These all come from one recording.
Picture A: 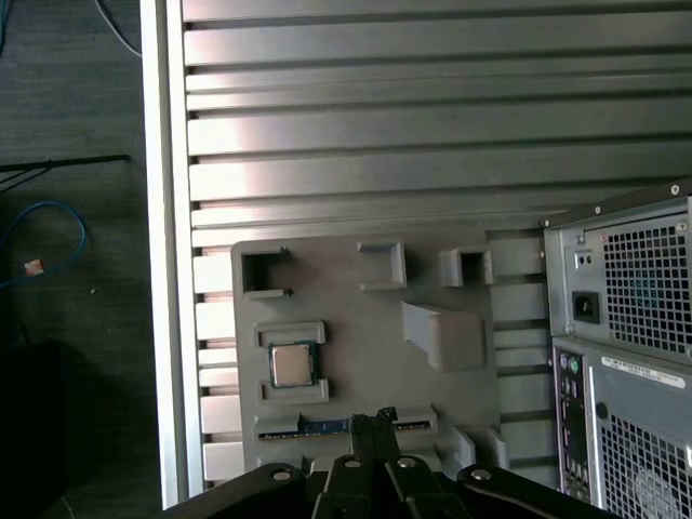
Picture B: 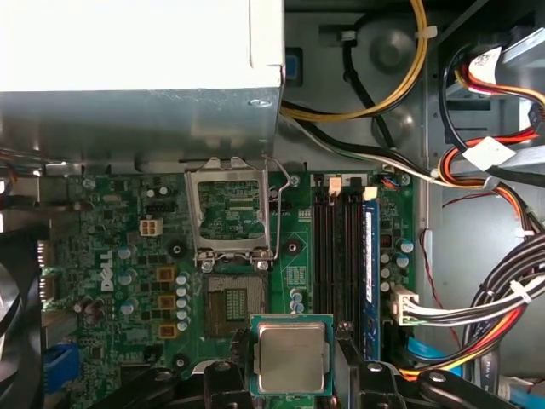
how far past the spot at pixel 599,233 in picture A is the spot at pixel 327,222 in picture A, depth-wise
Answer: 2.4 in.
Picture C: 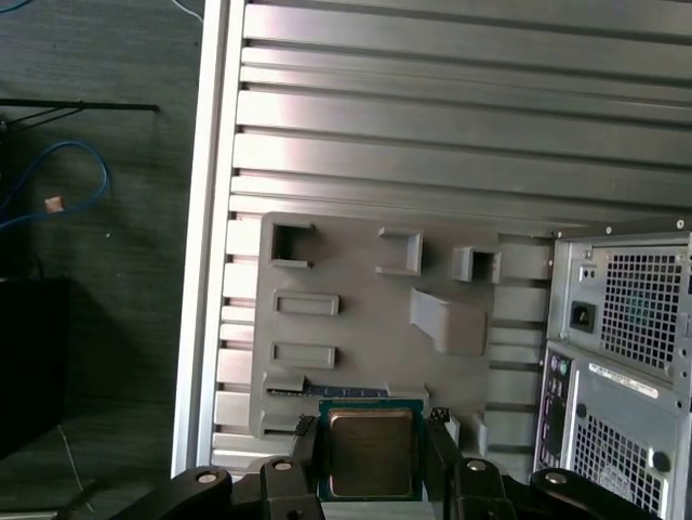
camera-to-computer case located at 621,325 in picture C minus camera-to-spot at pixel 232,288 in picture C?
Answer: -3.2 in.
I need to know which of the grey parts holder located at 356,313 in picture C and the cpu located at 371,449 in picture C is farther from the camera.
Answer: The grey parts holder.
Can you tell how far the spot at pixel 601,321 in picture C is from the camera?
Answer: 13.3 in.
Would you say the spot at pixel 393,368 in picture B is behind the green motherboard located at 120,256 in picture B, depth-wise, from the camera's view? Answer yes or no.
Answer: No.
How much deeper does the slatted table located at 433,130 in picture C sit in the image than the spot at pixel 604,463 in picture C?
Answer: 3.9 in.
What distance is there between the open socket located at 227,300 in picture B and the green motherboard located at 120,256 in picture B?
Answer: 2.9 in.
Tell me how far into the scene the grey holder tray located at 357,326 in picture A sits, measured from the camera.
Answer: 14.3 in.
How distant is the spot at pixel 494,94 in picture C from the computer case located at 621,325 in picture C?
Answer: 9.0 in.
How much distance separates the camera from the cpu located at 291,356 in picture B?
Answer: 5.9 in.
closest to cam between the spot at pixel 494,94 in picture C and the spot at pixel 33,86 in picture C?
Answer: The spot at pixel 494,94 in picture C.
